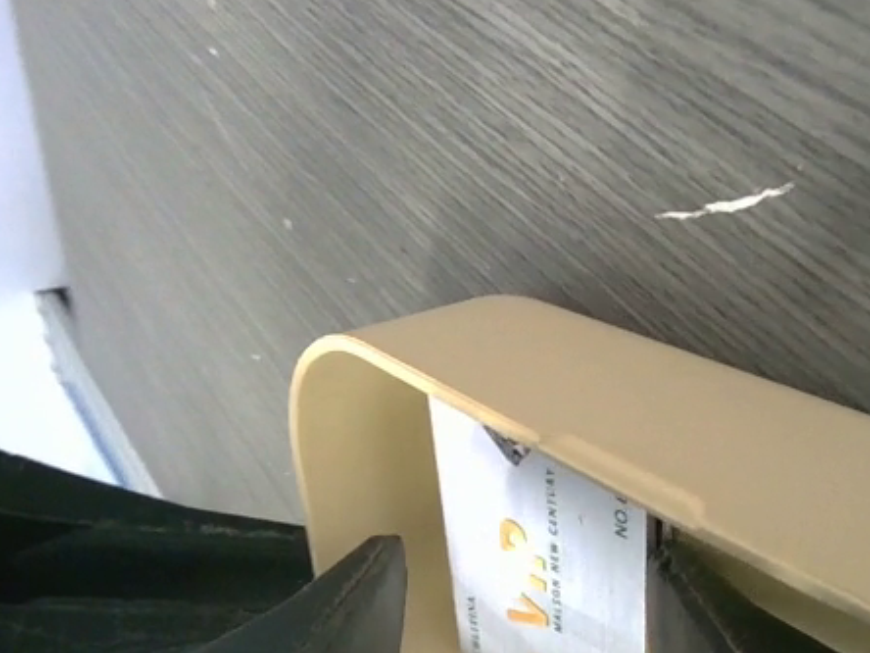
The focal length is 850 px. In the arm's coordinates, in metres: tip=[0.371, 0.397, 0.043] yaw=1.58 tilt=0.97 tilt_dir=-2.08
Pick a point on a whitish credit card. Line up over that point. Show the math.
Whitish credit card: at (549, 538)
Where the gripper would land: (543, 543)
Gap right in the picture ≈ 0.002 m
Gap up in the picture ≈ 0.001 m
Picture right, in the arm's axes = (cos(yaw), sin(yaw)) = (cos(1.58), sin(1.58)) = (-0.009, 1.000)
Picture up, in the arm's axes = (-sin(yaw), cos(yaw)) = (-1.000, -0.009)
Move = gap right * picture right + gap up * picture up = 0.002 * (-0.009, 1.000) + 0.001 * (-1.000, -0.009) = (-0.001, 0.002) m
New position = tip + move = (0.371, 0.397) + (-0.001, 0.002) = (0.370, 0.399) m
Distance to move = sqrt((-0.001)^2 + 0.002^2) = 0.002 m
Already lined up (within 0.02 m)? 0.002 < 0.02, so yes
